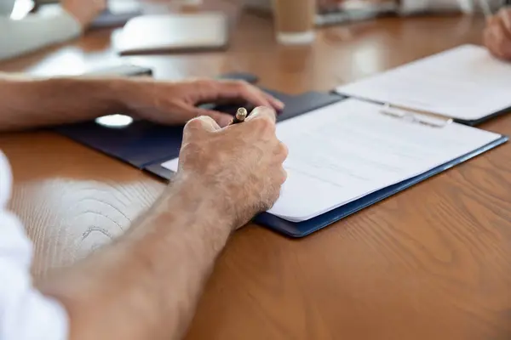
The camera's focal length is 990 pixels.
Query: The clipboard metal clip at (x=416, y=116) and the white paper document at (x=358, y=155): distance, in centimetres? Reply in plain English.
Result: 14.4 centimeters
